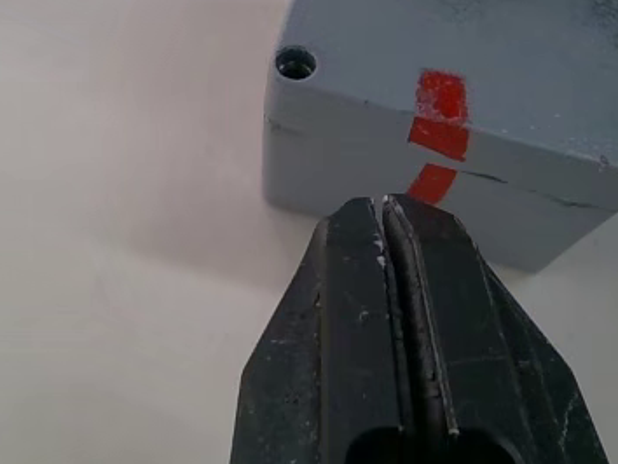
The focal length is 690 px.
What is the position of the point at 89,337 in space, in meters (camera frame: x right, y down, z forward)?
(-0.045, 0.021, 0.144)

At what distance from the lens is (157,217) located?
15.6cm

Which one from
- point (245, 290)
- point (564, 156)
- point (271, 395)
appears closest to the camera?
point (271, 395)

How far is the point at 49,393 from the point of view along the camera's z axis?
0.456ft

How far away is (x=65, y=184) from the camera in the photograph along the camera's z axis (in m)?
0.156

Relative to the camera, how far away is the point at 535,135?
4.53 inches

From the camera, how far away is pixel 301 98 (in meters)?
0.118

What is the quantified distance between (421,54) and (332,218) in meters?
0.047

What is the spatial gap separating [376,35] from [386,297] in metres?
0.065

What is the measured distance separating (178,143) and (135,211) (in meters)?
0.020

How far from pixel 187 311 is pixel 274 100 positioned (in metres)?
0.053

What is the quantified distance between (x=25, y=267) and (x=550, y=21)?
0.119 metres

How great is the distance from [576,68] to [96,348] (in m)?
0.109

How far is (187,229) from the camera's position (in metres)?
0.156

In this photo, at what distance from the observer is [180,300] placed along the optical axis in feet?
0.490

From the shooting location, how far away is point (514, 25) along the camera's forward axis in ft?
0.410

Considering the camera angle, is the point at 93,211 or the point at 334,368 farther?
the point at 93,211

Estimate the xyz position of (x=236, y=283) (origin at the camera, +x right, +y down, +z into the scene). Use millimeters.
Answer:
(-16, 11, 152)

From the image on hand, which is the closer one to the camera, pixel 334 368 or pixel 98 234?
pixel 334 368

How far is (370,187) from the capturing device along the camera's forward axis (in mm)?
139

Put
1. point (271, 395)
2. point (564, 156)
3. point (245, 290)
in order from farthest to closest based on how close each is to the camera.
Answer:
point (245, 290)
point (564, 156)
point (271, 395)

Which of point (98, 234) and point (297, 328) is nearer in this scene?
point (297, 328)

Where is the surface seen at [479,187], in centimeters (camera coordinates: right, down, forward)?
(3.2, -0.9, 13.1)
